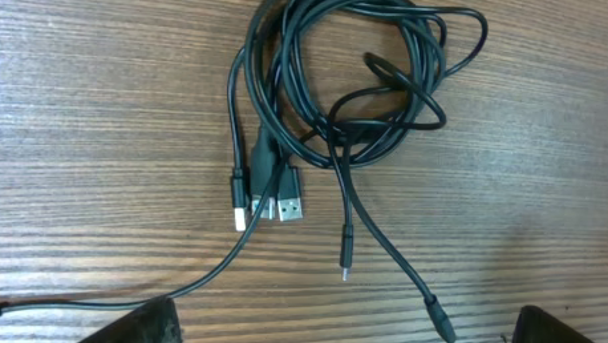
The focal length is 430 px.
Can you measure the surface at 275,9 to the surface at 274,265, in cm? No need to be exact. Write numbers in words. fourteen centimetres
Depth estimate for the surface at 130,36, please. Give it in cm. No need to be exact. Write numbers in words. twenty-one centimetres
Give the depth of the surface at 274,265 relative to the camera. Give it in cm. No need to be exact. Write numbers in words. twenty-five centimetres
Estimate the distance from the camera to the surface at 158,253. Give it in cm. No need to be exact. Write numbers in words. twenty-four centimetres
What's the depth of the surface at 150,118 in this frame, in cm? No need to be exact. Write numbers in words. twenty-two centimetres
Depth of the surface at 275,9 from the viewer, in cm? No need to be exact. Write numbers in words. twenty-two centimetres
